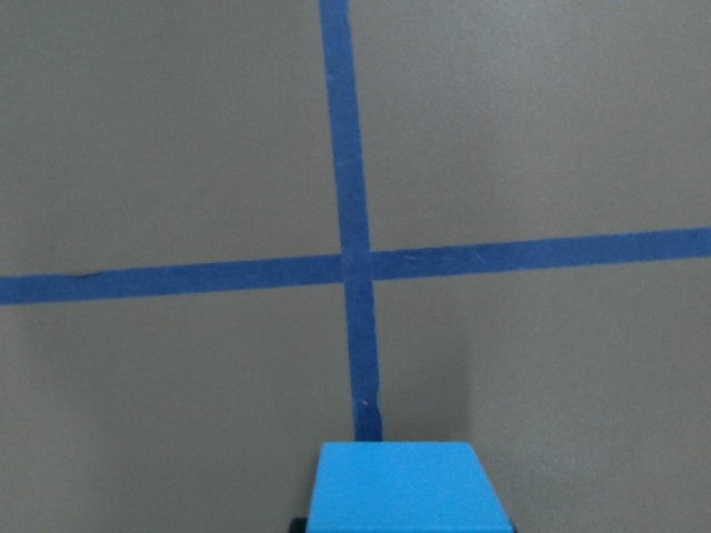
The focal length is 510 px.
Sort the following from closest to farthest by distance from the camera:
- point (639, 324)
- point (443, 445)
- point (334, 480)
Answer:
point (334, 480), point (443, 445), point (639, 324)

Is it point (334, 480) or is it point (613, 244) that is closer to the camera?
point (334, 480)

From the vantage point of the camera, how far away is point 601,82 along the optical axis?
0.573ft

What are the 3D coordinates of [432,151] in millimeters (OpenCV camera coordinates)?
(26, -39, 177)

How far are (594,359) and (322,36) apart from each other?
0.15 metres

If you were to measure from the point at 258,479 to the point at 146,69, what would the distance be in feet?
0.49

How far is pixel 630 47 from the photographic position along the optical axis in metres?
0.17

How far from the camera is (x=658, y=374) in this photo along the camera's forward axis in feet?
0.58

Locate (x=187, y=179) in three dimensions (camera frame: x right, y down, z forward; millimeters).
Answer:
(-59, -30, 179)

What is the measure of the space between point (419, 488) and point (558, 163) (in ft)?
0.38

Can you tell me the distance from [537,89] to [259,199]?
103 millimetres

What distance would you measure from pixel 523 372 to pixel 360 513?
0.08m

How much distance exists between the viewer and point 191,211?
7.04 inches

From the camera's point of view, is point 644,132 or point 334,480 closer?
point 334,480

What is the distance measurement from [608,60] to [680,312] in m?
0.09

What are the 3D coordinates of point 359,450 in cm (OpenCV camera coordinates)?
(0.1, 5.6, 15.4)

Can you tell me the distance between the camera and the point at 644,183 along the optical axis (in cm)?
17.5

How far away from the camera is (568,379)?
0.583 feet

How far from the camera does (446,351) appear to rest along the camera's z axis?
178 mm

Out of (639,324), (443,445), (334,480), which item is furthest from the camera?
(639,324)

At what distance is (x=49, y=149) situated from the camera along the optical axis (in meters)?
0.18

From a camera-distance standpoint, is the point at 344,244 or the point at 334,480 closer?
the point at 334,480

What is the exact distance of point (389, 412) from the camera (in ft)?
0.59
